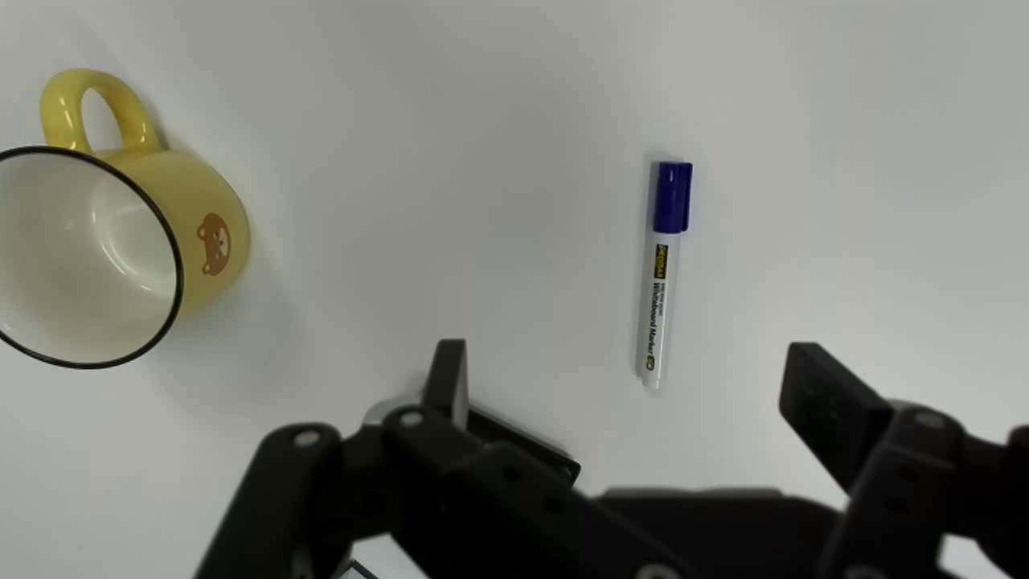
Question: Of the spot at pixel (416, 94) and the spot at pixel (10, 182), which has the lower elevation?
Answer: The spot at pixel (416, 94) is lower.

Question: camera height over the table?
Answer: The camera is at 32.9cm.

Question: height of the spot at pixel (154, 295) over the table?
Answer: It's 1.6cm up.

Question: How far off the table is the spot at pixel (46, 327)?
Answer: Its height is 7.1cm.

